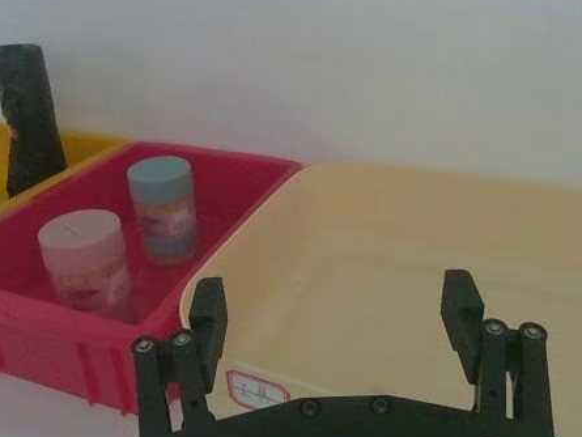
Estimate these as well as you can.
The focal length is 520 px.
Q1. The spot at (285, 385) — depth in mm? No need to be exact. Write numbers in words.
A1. Two hundred nineteen millimetres.

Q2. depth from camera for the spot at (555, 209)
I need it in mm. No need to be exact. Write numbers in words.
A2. Three hundred seventy-three millimetres.

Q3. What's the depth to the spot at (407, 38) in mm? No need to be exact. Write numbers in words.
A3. Three hundred sixty-nine millimetres.

